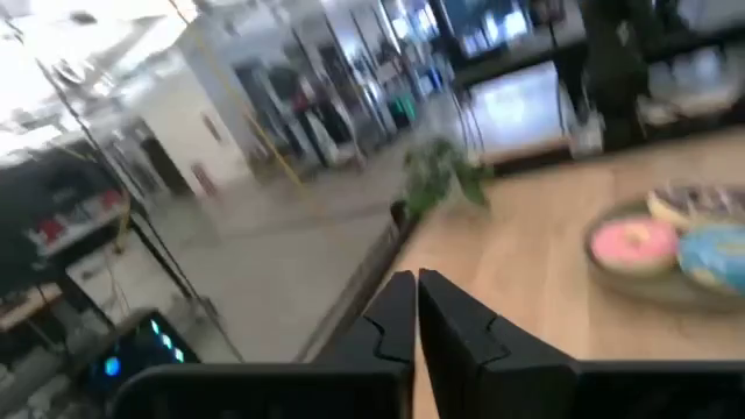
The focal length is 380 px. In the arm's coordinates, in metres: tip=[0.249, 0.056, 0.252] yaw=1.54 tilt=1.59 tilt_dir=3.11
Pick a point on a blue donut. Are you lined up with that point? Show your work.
Blue donut: pixel (712, 246)
Where the gripper would land if it went straight down: below the picture
Gap right in the picture ~ 0.251 m
Gap up in the picture ~ 0.231 m
Picture right, in the arm's axes = (cos(yaw), sin(yaw)) = (cos(1.54), sin(1.54)) = (0.031, 1.000)
Picture up, in the arm's axes = (-sin(yaw), cos(yaw)) = (-1.000, 0.031)
Move = gap right * picture right + gap up * picture up = 0.251 * (0.031, 1.000) + 0.231 * (-1.000, 0.031) = (-0.223, 0.258) m
New position = tip + move = (0.249, 0.056) + (-0.223, 0.258) = (0.026, 0.314) m
Length of the move = sqrt((-0.223)**2 + 0.258**2) = 0.341 m
Lined up (within 0.02 m)? 0.341 >= 0.02, so no
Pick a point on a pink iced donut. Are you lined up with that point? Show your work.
Pink iced donut: pixel (634, 242)
Where the gripper would land if it went straight down: below the picture
Gap right in the picture ~ 0.210 m
Gap up in the picture ~ 0.284 m
Picture right, in the arm's axes = (cos(yaw), sin(yaw)) = (cos(1.54), sin(1.54)) = (0.031, 1.000)
Picture up, in the arm's axes = (-sin(yaw), cos(yaw)) = (-1.000, 0.031)
Move = gap right * picture right + gap up * picture up = 0.210 * (0.031, 1.000) + 0.284 * (-1.000, 0.031) = (-0.277, 0.219) m
New position = tip + move = (0.249, 0.056) + (-0.277, 0.219) = (-0.028, 0.275) m
Length of the move = sqrt((-0.277)**2 + 0.219**2) = 0.353 m
Lined up (within 0.02 m)? 0.353 >= 0.02, so no
